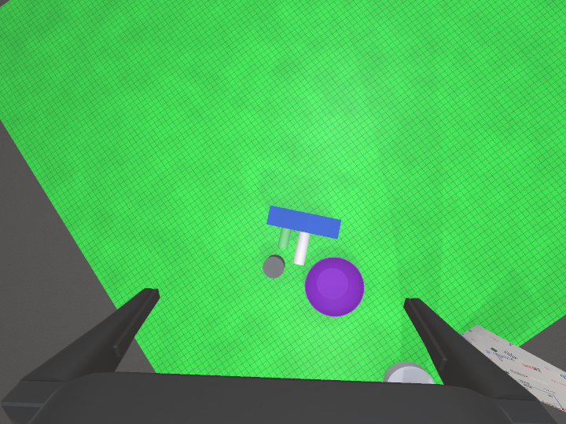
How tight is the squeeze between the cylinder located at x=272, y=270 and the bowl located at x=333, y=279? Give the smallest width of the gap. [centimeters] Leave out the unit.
4.3
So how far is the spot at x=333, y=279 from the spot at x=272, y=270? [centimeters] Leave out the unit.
12.3
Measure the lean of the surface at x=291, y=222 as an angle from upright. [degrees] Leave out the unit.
90
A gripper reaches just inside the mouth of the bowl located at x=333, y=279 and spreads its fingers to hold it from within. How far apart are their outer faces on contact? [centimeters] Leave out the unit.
10.5
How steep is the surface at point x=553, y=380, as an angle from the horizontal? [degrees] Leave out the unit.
73
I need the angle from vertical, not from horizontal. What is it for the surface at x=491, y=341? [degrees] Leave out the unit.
0
